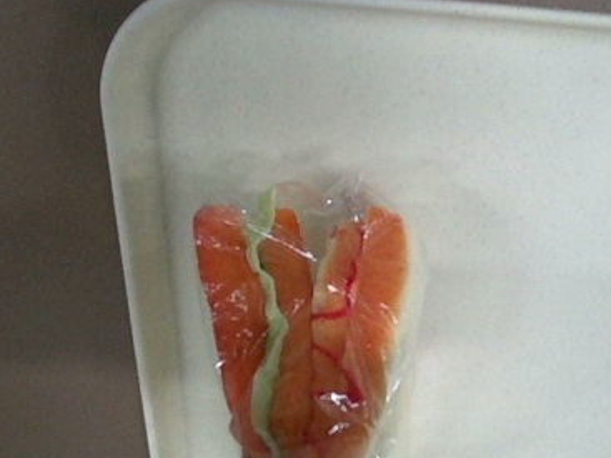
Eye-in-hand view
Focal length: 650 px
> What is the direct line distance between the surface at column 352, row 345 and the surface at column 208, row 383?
104 millimetres
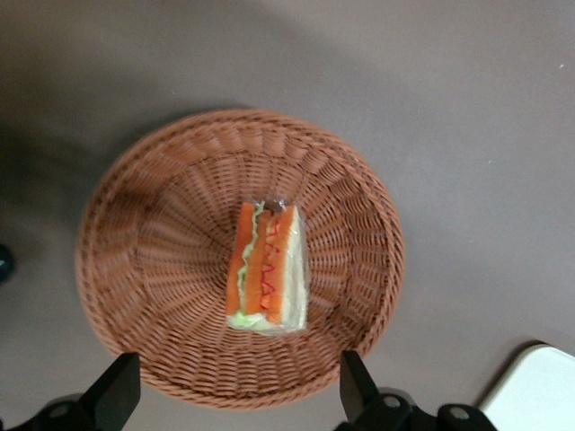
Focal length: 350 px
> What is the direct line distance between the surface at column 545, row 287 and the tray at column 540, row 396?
156 millimetres
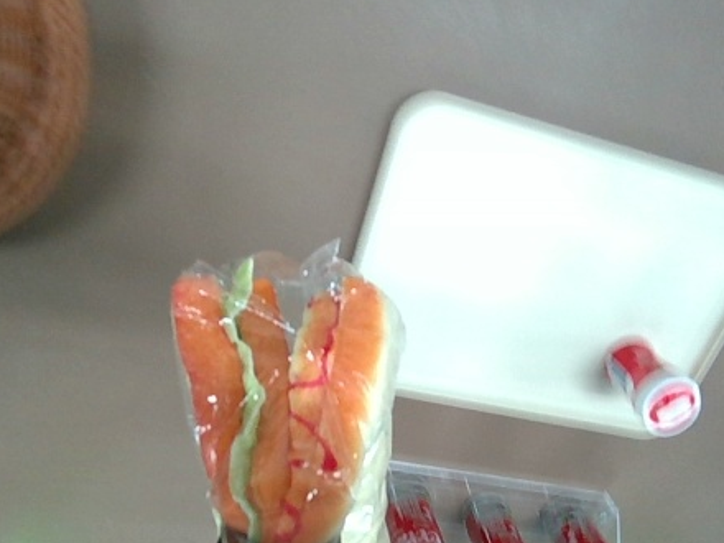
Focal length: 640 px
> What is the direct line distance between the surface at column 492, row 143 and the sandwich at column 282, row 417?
428 millimetres
